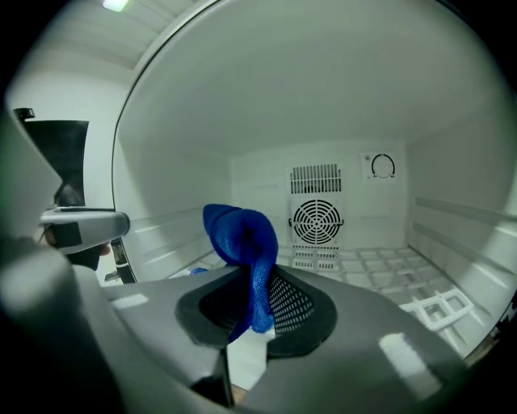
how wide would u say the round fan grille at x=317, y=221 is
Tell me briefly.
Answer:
roughly 7.8 cm
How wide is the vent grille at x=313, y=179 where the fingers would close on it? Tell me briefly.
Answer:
Just about 4.7 cm.
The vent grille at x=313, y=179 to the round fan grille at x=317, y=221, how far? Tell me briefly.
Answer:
Estimated: 7.5 cm.
